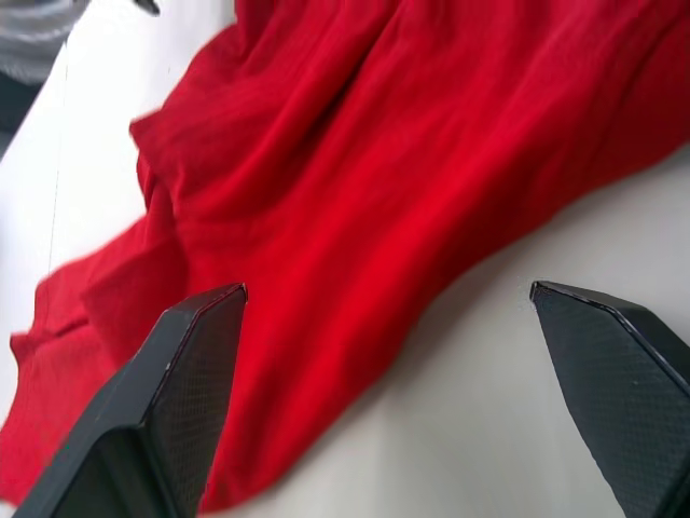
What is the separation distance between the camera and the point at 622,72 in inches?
3.40

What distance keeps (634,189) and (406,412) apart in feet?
0.265

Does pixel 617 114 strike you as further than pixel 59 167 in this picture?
No

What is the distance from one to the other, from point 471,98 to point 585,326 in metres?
0.069

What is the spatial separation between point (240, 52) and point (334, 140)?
99 mm

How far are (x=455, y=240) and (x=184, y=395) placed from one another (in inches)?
2.66

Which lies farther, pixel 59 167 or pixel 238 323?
pixel 59 167

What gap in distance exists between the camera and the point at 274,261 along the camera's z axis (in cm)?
15.4

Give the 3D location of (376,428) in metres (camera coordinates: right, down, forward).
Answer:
(0.009, 0.050, 0.123)

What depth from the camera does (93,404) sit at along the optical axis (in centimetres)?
5.8

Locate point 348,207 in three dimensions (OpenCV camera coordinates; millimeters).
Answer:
(1, -16, 133)

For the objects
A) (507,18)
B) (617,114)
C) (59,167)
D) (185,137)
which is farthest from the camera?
(59,167)

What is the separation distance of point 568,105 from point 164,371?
0.093 metres

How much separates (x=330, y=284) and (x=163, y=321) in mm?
60

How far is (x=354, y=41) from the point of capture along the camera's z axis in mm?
150

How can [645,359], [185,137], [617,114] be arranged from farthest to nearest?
[185,137], [617,114], [645,359]

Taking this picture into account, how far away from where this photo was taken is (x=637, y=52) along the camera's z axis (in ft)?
0.284

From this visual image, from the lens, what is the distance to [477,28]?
125 mm

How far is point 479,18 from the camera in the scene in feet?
0.416

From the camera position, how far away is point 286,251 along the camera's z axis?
5.98 inches

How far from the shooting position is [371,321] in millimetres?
108

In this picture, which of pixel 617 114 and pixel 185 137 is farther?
pixel 185 137

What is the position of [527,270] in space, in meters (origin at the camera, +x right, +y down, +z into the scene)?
(0.048, 0.003, 0.110)
